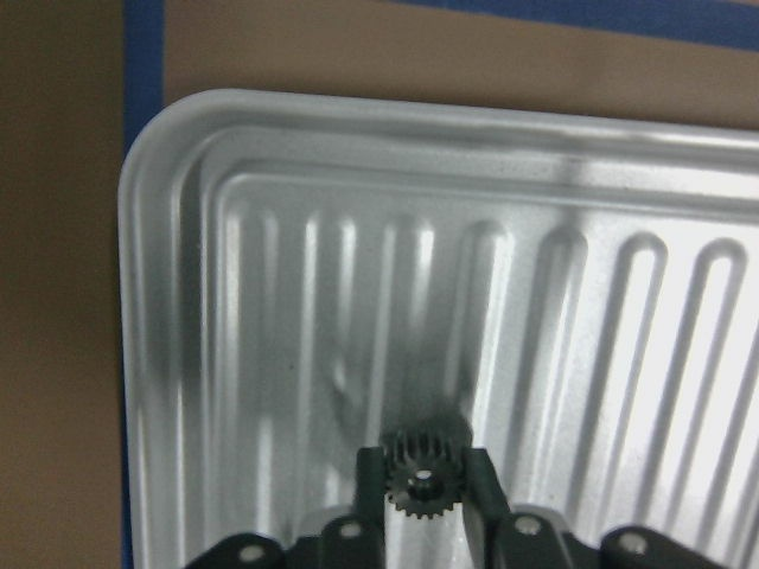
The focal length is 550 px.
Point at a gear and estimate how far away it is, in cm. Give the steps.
Pixel: (425, 480)
Edge pixels: (423, 432), (423, 515)
Size in the image = 515 - 432 = 83 px
True size ≈ 2.2 cm
Depth = focal length * true size / size in the image = 550 * 2.2 / 83 = 14.6 cm
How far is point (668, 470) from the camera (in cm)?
15.8
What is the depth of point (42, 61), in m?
0.14
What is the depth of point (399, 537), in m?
0.11
